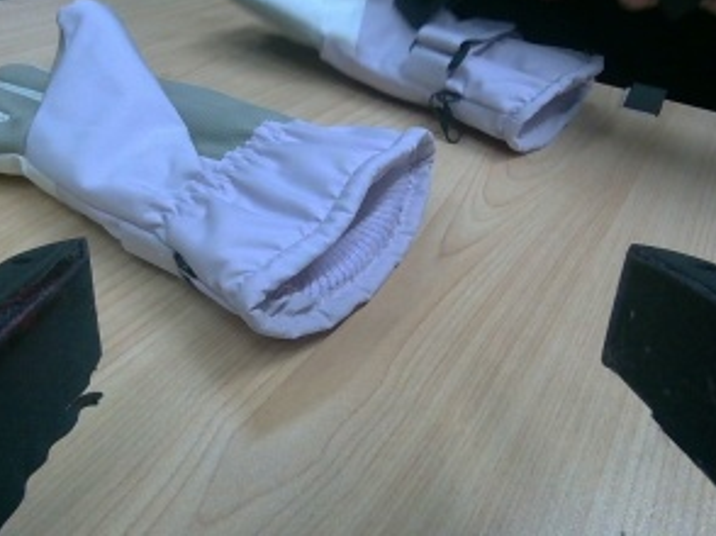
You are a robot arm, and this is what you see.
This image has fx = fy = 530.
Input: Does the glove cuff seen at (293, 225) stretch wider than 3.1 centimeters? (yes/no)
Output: yes
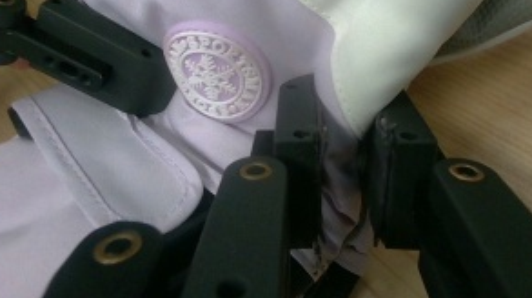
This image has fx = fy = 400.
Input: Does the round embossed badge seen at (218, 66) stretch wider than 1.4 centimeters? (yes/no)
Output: yes
